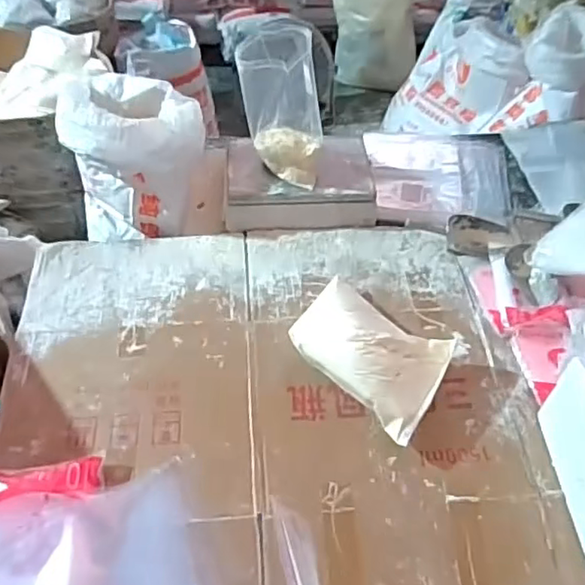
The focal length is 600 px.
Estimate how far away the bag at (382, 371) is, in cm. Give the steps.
Edges: (293, 323), (432, 402)
Real size ≈ 29.8 cm
Size in pixels = √((432 − 293)² + (402 − 323)²) = 160 px
Distance from the camera = focal length × real size ÷ size in pixels = 600 × 29.8 ÷ 160 = 111.8 cm
